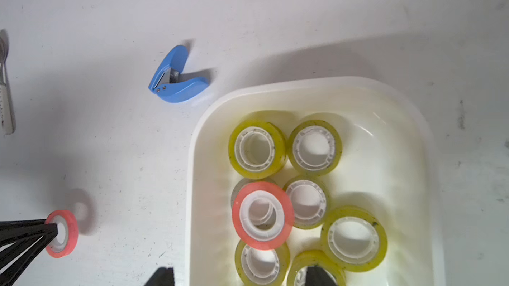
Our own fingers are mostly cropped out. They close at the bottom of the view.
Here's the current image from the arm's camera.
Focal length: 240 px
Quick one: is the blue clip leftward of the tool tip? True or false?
true

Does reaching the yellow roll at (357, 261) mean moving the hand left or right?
right

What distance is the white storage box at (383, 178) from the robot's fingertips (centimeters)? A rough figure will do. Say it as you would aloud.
sixteen centimetres

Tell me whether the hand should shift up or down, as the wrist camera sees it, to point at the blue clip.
up

